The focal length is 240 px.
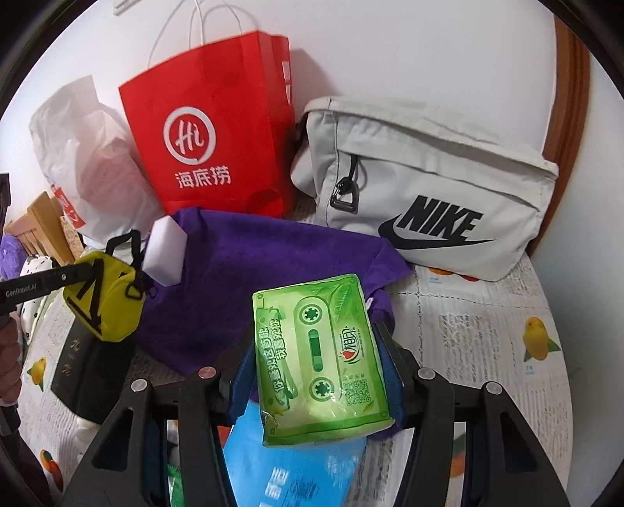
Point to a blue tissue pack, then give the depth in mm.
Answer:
(288, 468), 106 mm

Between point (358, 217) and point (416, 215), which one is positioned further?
point (358, 217)

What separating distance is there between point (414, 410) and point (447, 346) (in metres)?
0.19

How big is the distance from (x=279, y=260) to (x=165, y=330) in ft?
0.54

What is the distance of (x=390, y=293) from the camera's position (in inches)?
10.32

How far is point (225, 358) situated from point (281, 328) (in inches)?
1.10

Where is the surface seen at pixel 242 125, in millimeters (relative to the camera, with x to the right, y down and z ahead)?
(-88, -164, 239)

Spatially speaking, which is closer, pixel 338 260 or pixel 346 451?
pixel 346 451

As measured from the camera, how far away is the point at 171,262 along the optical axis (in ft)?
0.85

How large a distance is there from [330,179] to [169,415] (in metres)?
0.27

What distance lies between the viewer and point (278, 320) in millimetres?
103

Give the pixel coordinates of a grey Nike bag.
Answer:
(429, 195)

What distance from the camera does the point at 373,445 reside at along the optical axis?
15.7 cm

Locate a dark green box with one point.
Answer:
(89,363)

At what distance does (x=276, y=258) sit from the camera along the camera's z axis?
30.2 cm

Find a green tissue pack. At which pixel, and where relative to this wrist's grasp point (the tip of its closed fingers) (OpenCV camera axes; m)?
[319,359], offset (0.000, 0.001, -0.039)

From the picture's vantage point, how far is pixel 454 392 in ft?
0.21

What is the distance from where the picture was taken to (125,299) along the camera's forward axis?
0.15m

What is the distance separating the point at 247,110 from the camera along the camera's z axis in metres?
0.23

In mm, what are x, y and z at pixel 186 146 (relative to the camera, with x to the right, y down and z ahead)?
(-175, -158, 259)

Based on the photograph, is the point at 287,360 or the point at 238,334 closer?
the point at 287,360
